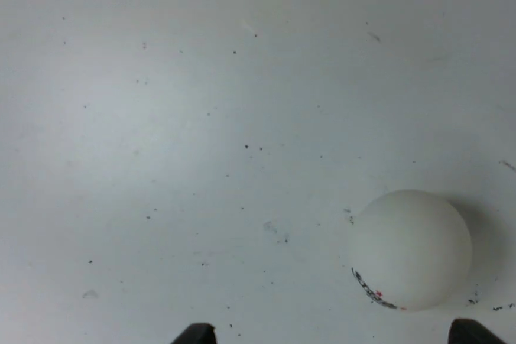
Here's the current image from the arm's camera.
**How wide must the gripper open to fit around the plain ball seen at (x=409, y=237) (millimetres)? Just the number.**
38

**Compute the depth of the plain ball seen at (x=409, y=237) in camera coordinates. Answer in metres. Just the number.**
0.163

